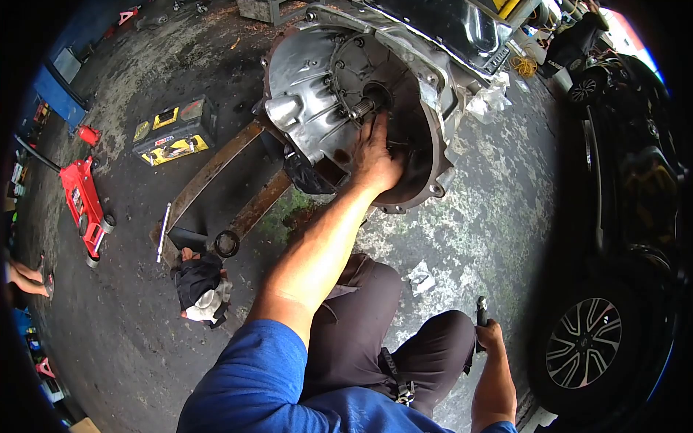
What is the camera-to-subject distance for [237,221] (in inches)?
18.00

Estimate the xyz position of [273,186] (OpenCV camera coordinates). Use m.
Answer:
(-0.164, -0.069, 0.487)

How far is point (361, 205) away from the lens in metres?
0.365

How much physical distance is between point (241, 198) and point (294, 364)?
2.214 feet

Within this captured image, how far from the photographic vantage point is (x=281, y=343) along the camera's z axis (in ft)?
0.683

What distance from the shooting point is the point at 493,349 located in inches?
16.25

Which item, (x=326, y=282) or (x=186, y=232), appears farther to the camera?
(x=186, y=232)

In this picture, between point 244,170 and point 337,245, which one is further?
point 244,170

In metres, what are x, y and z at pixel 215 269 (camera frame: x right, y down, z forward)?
(-0.289, 0.113, 0.426)

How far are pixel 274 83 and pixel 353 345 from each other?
1.644 feet

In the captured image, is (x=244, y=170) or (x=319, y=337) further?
(x=244, y=170)

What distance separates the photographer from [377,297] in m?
0.399

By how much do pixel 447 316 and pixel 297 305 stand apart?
417 mm

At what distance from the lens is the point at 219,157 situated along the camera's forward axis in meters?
0.481

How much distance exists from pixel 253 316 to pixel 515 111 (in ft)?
6.096

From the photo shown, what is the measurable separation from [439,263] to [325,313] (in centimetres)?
58.4

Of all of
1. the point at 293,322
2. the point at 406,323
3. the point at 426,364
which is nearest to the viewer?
the point at 293,322

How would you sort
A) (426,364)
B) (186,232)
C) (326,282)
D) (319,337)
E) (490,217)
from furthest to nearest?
(490,217)
(186,232)
(426,364)
(319,337)
(326,282)

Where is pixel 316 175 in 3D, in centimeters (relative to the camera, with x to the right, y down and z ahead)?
(-6.7, -9.3, 50.1)

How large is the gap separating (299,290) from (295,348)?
86 mm

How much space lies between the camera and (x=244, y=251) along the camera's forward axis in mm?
719

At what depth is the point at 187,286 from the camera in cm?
39.3

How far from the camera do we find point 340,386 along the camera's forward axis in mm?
341
